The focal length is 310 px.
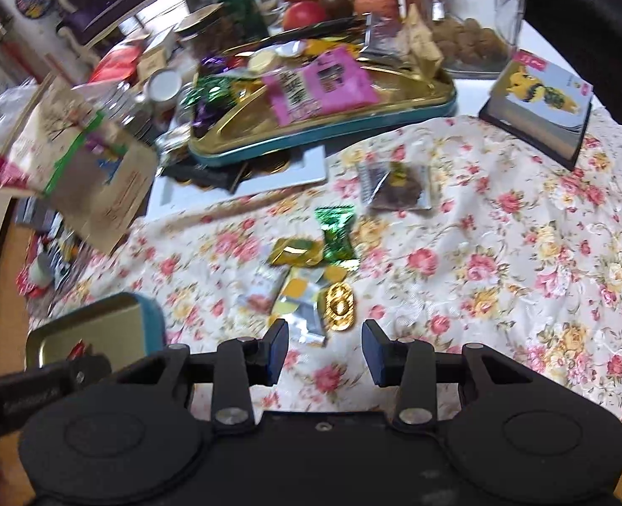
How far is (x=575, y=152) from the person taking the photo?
0.774 feet

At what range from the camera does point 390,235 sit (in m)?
0.267

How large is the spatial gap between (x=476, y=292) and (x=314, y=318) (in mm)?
134

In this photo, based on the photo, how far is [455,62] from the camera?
1.009 feet

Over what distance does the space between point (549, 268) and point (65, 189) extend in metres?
0.522

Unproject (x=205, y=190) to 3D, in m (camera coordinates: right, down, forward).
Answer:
(-0.122, -0.072, 0.340)

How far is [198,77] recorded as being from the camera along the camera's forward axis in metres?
0.338

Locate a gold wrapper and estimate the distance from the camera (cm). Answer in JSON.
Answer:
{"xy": [295, 252], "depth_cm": 26.3}

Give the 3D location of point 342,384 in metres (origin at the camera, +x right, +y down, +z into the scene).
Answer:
(0.024, 0.103, 0.229)

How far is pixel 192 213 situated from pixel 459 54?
368mm

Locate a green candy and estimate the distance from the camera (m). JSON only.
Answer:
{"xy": [337, 234], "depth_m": 0.259}

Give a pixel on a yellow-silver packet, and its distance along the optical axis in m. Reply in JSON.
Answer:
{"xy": [298, 301], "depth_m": 0.254}

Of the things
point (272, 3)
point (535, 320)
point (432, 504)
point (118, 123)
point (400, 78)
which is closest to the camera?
point (432, 504)

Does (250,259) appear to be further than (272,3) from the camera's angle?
No

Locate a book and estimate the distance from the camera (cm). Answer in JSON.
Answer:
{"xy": [539, 100], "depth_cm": 23.5}

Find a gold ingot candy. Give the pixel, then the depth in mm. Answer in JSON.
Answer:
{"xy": [338, 306], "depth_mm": 247}

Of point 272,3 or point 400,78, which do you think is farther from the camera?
point 272,3

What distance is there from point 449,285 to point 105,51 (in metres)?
2.761

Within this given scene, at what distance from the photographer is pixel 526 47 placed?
31.6 cm

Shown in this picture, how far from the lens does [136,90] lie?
17.25 inches

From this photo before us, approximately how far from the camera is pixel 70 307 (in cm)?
32.7

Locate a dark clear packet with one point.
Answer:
(396, 184)

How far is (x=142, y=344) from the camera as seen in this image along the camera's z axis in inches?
11.67
